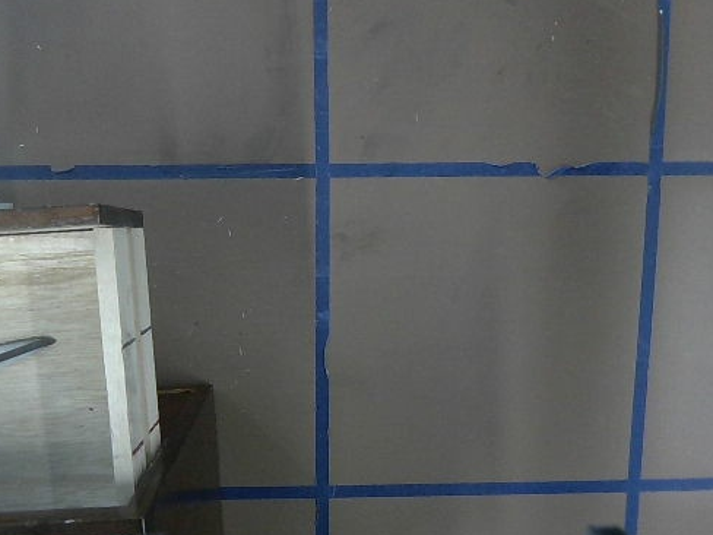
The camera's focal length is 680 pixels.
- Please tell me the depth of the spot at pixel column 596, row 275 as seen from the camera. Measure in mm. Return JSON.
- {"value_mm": 502}
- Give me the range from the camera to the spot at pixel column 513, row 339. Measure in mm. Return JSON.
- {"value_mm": 502}
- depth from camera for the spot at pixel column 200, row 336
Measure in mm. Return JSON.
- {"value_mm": 484}
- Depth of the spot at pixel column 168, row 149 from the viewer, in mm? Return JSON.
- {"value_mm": 470}
